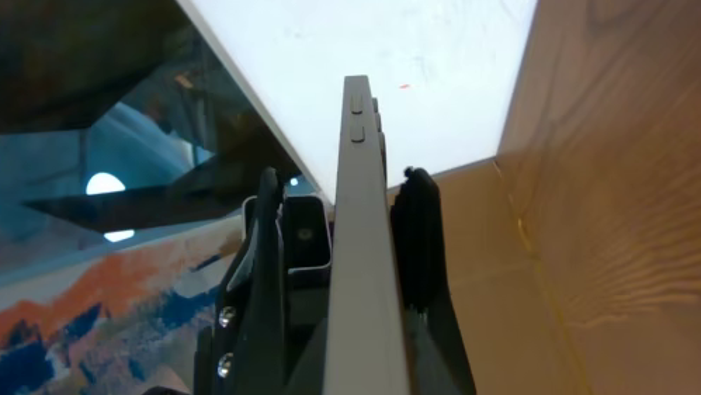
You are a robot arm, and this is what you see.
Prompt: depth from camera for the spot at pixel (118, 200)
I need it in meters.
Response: 0.901 m, roughly.

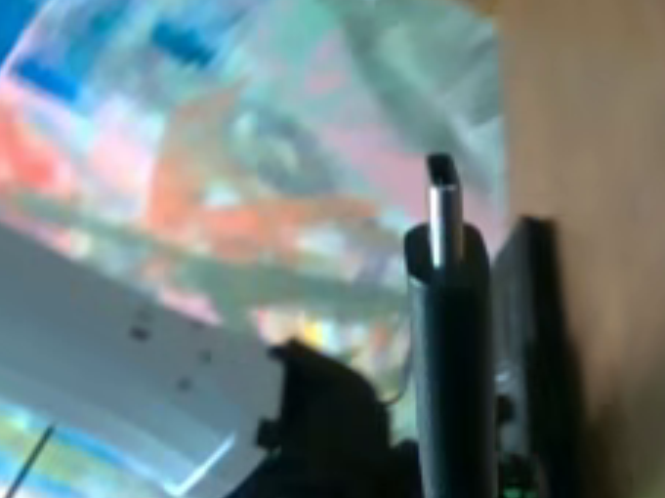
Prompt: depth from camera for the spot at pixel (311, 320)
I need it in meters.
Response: 1.221 m, roughly.

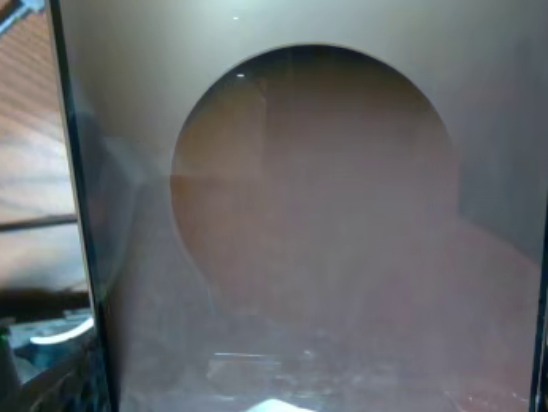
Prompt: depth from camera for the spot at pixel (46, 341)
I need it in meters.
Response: 0.536 m, roughly.

